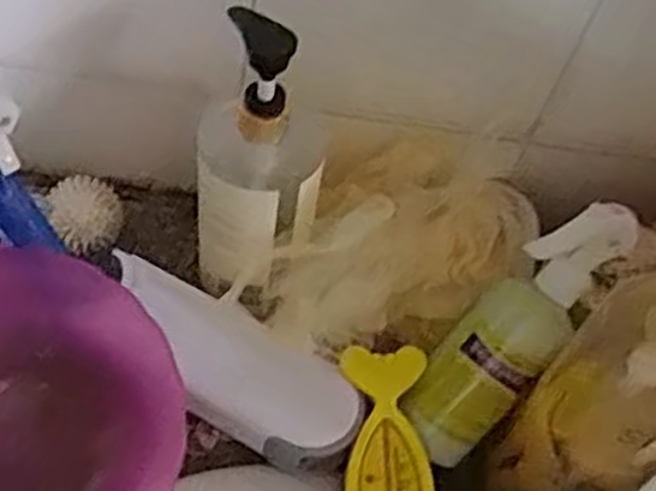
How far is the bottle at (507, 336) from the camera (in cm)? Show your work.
Opposite edges: (619, 205), (423, 447)
Physical span: about 18.7 cm
Span in the image = sqrt((619 - 423)^2 + (447 - 205)^2) = 311 px
Focal length: about 870 px
Distance from the camera = focal length * physical span / span in the image = 870 * 18.7 / 311 = 52.3 cm
